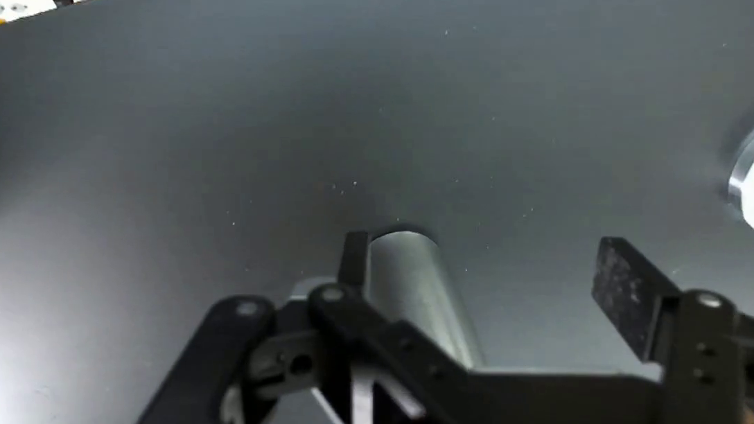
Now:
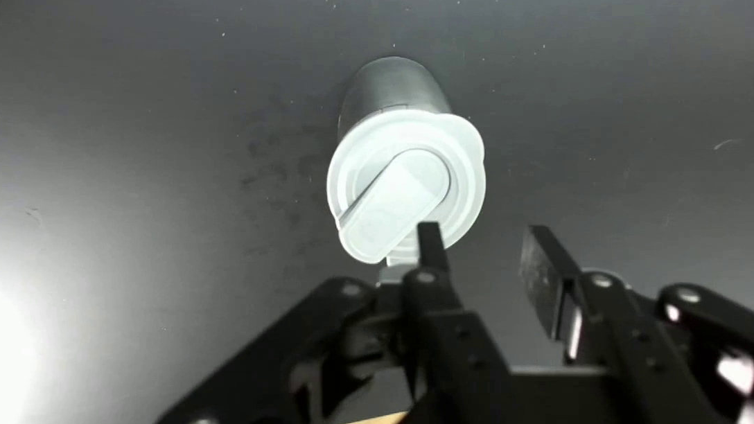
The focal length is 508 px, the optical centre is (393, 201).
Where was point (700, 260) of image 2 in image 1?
hidden
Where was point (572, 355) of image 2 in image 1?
on the gripper
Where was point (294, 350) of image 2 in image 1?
on the gripper
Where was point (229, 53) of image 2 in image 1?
[241, 238]
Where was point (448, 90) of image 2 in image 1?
[448, 249]
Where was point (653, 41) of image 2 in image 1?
[626, 194]
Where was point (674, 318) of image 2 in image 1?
on the gripper
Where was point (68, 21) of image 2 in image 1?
[73, 225]
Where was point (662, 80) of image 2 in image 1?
[633, 222]
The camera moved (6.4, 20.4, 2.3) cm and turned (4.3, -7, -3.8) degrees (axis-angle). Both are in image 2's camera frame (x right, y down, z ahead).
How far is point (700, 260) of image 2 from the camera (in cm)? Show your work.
Same point in image 1: hidden, so can't triangulate
Depth ≈ 57.9 cm
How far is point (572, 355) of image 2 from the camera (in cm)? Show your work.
Same point in image 1: it moves with the camera, so can't triangulate
Depth ≈ 13.0 cm
